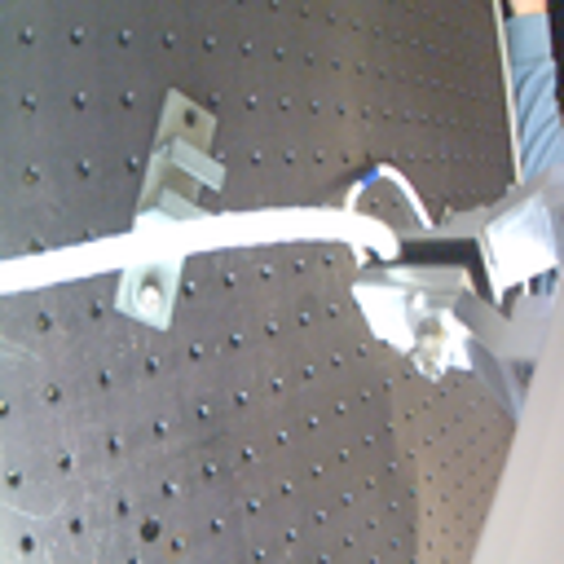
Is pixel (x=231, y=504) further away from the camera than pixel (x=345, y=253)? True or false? false
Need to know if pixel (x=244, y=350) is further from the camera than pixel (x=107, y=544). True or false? true
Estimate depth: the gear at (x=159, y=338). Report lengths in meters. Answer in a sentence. I can't find the gear in this picture.
